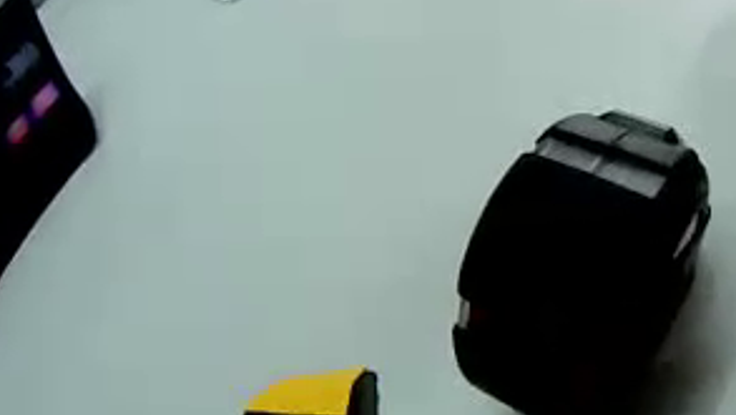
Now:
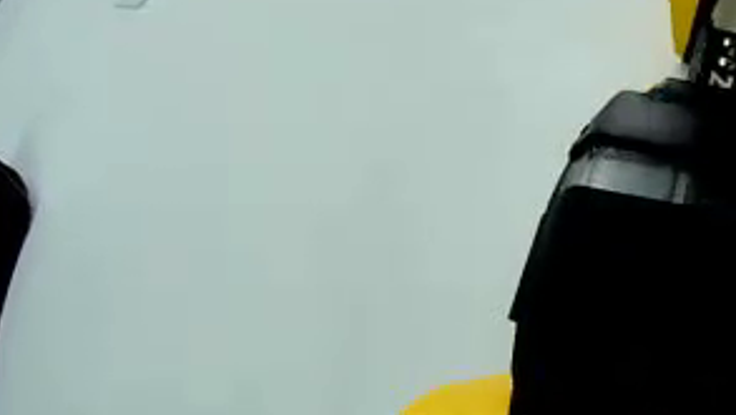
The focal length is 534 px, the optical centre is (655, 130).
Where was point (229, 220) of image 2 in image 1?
[284, 179]
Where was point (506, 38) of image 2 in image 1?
[539, 87]
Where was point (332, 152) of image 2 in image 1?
[382, 146]
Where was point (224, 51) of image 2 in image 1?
[307, 52]
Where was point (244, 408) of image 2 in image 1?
[254, 322]
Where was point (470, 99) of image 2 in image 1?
[501, 127]
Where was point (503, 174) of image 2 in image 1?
hidden
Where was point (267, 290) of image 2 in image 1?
[302, 237]
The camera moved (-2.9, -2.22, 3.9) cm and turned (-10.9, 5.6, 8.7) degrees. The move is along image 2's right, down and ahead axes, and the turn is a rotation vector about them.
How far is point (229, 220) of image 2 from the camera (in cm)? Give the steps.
Same point in image 1: (284, 179)
Lens distortion: too large to triangulate
Depth by eye ≈ 16.2 cm
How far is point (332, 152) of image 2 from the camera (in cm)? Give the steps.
Same point in image 1: (382, 146)
Lens distortion: too large to triangulate
Depth by eye ≈ 18.1 cm
